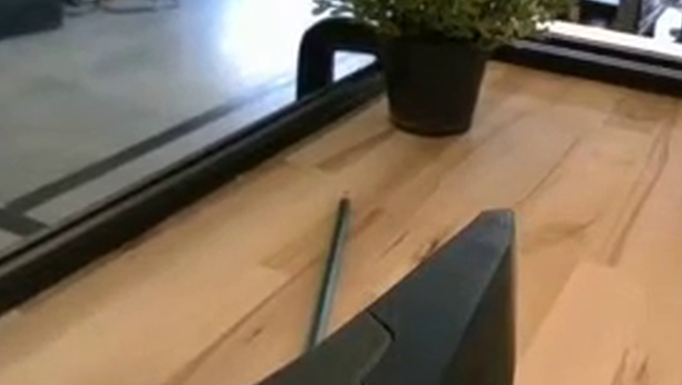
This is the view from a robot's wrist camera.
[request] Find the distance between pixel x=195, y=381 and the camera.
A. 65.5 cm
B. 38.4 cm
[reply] B. 38.4 cm
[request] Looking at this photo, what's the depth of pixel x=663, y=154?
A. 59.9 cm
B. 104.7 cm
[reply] A. 59.9 cm
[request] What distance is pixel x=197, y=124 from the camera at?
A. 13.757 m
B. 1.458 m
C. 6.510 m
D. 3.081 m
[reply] D. 3.081 m
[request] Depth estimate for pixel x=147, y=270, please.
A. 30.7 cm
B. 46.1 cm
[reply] B. 46.1 cm
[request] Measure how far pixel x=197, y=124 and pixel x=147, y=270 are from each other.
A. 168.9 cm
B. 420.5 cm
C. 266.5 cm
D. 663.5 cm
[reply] C. 266.5 cm
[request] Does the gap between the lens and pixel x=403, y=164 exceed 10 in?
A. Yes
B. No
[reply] A. Yes
